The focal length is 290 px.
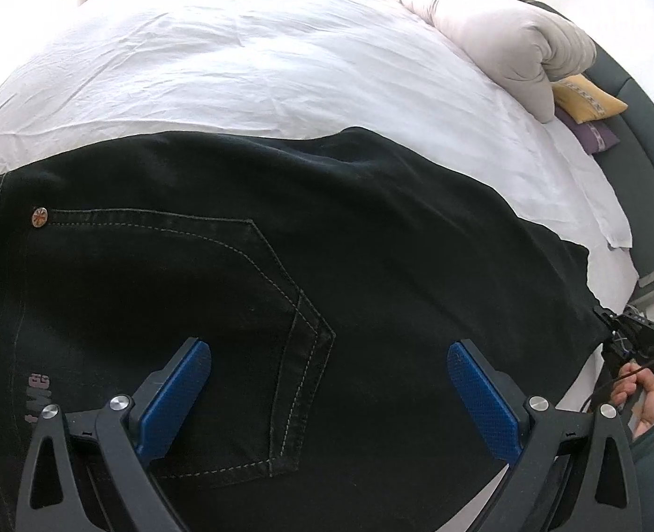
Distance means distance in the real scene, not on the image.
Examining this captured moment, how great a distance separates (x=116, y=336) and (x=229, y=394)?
5.6 centimetres

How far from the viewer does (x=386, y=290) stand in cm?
16.3

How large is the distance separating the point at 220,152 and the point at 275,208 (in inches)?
1.73

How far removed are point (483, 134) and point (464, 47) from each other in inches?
30.34

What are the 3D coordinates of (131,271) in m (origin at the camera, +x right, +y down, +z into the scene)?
(-0.086, 0.003, 0.107)

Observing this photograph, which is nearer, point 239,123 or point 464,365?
point 464,365

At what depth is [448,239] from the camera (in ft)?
0.635

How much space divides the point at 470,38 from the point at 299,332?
1.174 m

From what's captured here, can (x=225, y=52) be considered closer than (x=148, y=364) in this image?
No

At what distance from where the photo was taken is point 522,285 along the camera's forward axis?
0.220 meters

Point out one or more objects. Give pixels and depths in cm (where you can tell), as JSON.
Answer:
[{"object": "black pants", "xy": [252, 255], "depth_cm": 13.5}, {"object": "small metal rivet", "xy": [39, 216]}, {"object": "stitched back pocket", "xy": [224, 322], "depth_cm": 12.2}, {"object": "white sheet", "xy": [242, 64], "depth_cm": 21.0}]

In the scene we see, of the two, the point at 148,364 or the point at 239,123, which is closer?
the point at 148,364

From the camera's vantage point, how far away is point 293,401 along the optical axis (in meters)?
0.123

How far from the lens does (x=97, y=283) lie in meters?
0.098

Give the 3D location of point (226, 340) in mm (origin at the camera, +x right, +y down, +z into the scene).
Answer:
(-45, 33, 120)

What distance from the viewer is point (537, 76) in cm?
65.8

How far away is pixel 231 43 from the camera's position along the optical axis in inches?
8.71

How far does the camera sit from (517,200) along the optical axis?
323 millimetres
